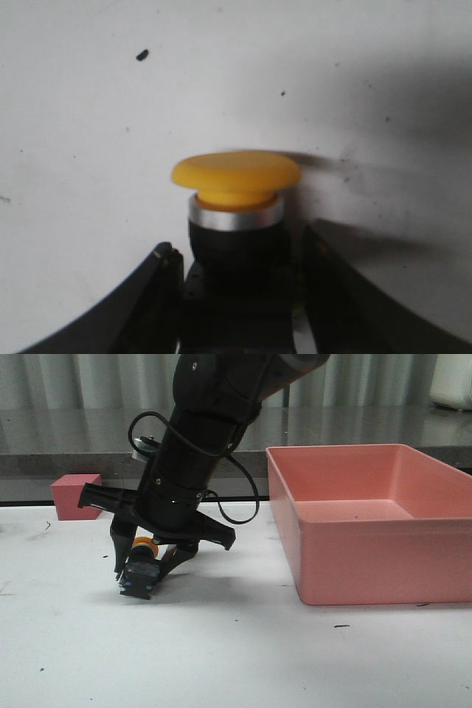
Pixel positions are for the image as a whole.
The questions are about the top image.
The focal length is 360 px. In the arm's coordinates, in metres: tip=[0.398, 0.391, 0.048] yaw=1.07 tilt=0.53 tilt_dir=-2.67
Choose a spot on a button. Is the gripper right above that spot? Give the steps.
Button: pixel (236, 177)
Spot straight below the gripper: (243, 268)
Error right in the image ≈ 0.005 m
Error up in the image ≈ 0.030 m
Image right, in the arm's axes = (cos(yaw), sin(yaw)) = (cos(1.07), sin(1.07)) = (0.480, 0.877)
Image up, in the arm's axes = (-sin(yaw), cos(yaw)) = (-0.877, 0.480)
Move = error right × image right + error up × image up = 0.005 × (0.480, 0.877) + 0.030 × (-0.877, 0.480) = (-0.024, 0.019) m
New position = tip + move = (0.398, 0.391) + (-0.024, 0.019) = (0.374, 0.410) m
Length of the move = √((-0.024)² + 0.019²) = 0.031 m
Lined up (within 0.02 m)? 0.031 ≥ 0.02, so no
